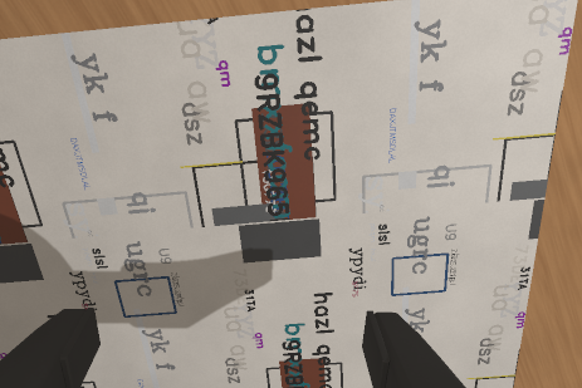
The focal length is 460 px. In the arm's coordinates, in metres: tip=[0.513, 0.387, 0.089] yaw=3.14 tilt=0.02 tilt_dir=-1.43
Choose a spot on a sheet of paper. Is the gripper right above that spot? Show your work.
Sheet of paper: pixel (257, 202)
Where the gripper would land: (241, 243)
Error right in the image ≈ 0.007 m
Error up in the image ≈ 0.020 m
Image right, in the arm's axes = (cos(yaw), sin(yaw)) = (cos(3.14), sin(3.14)) = (-1.000, 0.002)
Image up, in the arm's axes = (-sin(yaw), cos(yaw)) = (-0.002, -1.000)
Move = error right × image right + error up × image up = 0.007 × (-1.000, 0.002) + 0.020 × (-0.002, -1.000) = (-0.007, -0.020) m
Target = tip + move = (0.513, 0.387) + (-0.007, -0.020) = (0.506, 0.367) m
Distance to move = √((-0.007)² + (-0.020)²) = 0.021 m
Lined up (within 0.02 m)? 0.021 ≥ 0.02, so no
